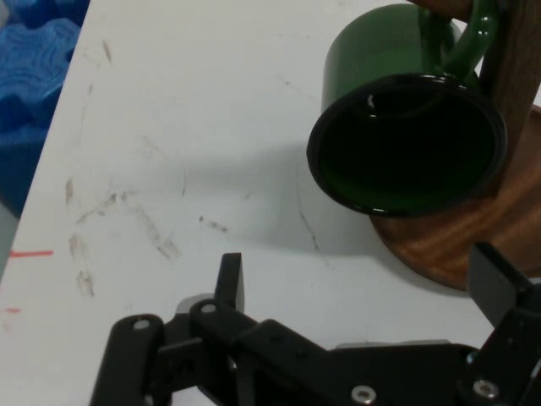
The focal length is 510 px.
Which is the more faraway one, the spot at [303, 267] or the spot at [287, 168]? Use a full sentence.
For the spot at [303, 267] versus the spot at [287, 168], the deeper object is the spot at [287, 168].

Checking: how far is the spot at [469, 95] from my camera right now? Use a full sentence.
The range from the camera to the spot at [469, 95] is 21.9cm.

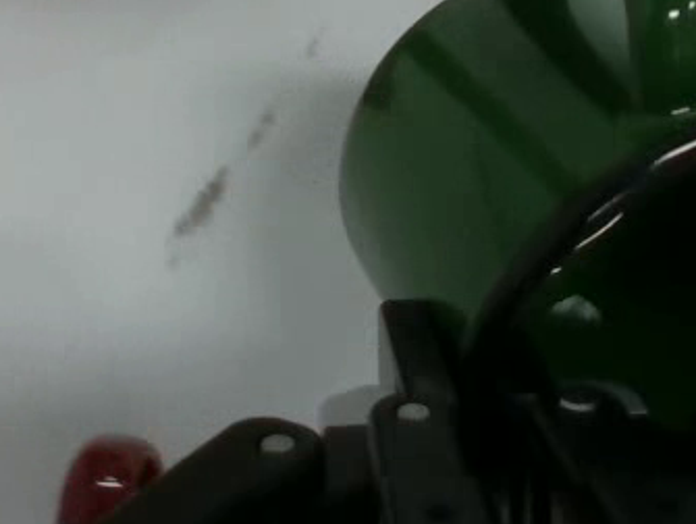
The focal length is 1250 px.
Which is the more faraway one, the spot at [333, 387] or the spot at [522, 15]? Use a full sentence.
For the spot at [333, 387] versus the spot at [522, 15], the deeper object is the spot at [333, 387].

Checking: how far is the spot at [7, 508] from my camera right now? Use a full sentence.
The range from the camera to the spot at [7, 508] is 31.0cm.

